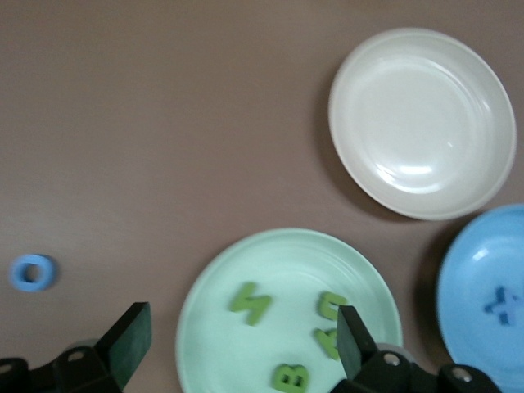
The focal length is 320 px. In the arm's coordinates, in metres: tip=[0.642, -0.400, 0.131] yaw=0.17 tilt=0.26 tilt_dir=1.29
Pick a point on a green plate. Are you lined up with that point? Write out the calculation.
Green plate: pixel (226, 355)
Going straight down, the gripper lands at: (237, 288)
Offset right in the picture ≈ -0.011 m
Offset up in the picture ≈ -0.058 m
Picture right, in the arm's axes = (cos(yaw), sin(yaw)) = (cos(0.17), sin(0.17)) = (0.986, 0.169)
Picture up, in the arm's axes = (-sin(yaw), cos(yaw)) = (-0.169, 0.986)
Move = offset right × picture right + offset up × picture up = -0.011 × (0.986, 0.169) + (-0.058) × (-0.169, 0.986) = (-0.001, -0.059) m
New position = tip + move = (0.642, -0.400) + (-0.001, -0.059) = (0.641, -0.459) m
Distance to move = √((-0.001)² + (-0.059)²) = 0.059 m
Lined up (within 0.02 m)? 0.059 ≥ 0.02, so no
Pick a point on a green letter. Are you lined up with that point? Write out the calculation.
Green letter: pixel (259, 303)
Going straight down, the gripper lands at: (237, 288)
Offset right in the picture ≈ 0.019 m
Offset up in the picture ≈ -0.013 m
Picture right, in the arm's axes = (cos(yaw), sin(yaw)) = (cos(0.17), sin(0.17)) = (0.986, 0.169)
Picture up, in the arm's axes = (-sin(yaw), cos(yaw)) = (-0.169, 0.986)
Move = offset right × picture right + offset up × picture up = 0.019 × (0.986, 0.169) + (-0.013) × (-0.169, 0.986) = (0.021, -0.010) m
New position = tip + move = (0.642, -0.400) + (0.021, -0.010) = (0.663, -0.410) m
Distance to move = √(0.021² + (-0.010)²) = 0.023 m
Lined up (within 0.02 m)? 0.023 ≥ 0.02, so no
